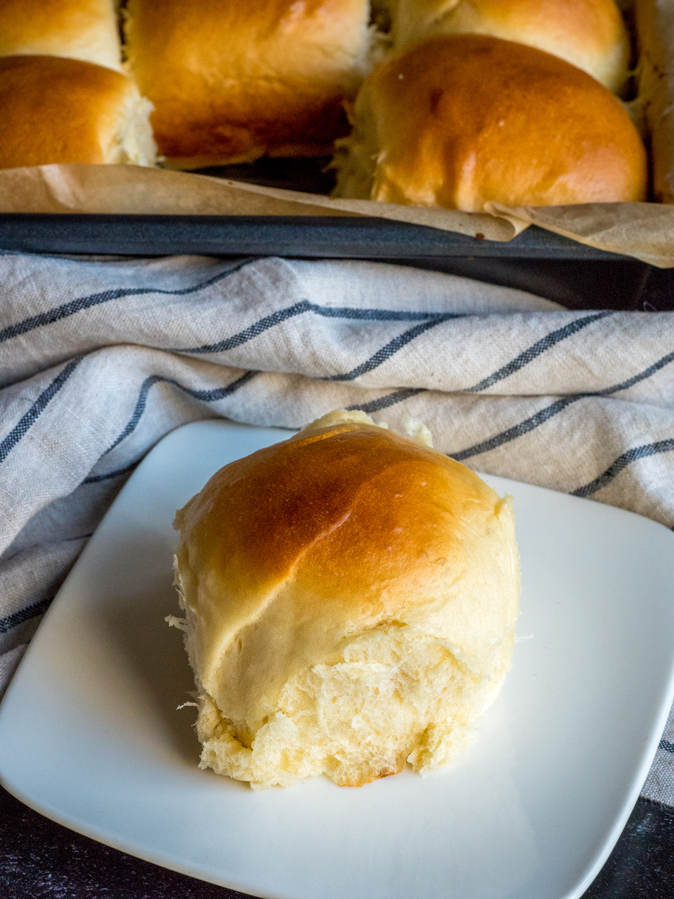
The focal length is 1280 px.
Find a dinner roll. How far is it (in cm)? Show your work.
Pixel: (344, 604)
Opposite edges: (271, 785), (422, 429)
Apparent size = sqrt((422 - 271)^2 + (785 - 429)^2) = 387 px
True size ≈ 8.0 cm
Depth = focal length * true size / apparent size = 1280 * 8.0 / 387 = 26.5 cm
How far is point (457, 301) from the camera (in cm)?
37.7
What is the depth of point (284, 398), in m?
0.361
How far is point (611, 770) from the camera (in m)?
0.270
